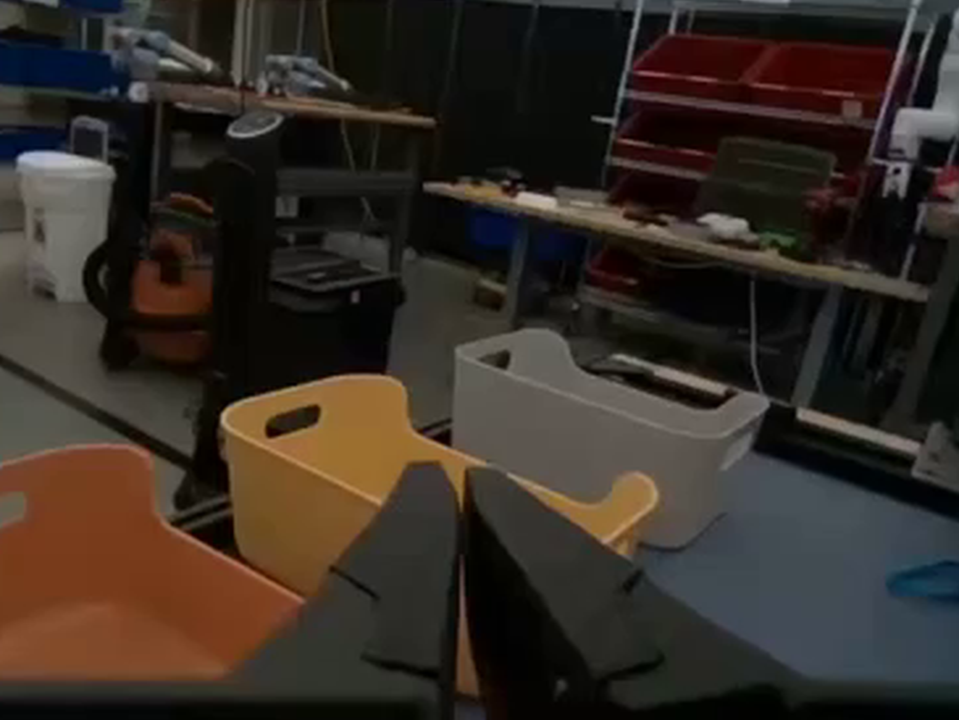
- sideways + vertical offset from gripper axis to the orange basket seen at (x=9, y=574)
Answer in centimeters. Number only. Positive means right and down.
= (-17.2, 15.3)
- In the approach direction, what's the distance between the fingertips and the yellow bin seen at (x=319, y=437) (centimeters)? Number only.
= 36.9
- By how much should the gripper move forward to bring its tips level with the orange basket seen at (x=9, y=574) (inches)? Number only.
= 8.4
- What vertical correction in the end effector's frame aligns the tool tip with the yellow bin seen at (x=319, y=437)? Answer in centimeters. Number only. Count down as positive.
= 16.1
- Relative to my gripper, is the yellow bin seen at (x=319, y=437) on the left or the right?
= left
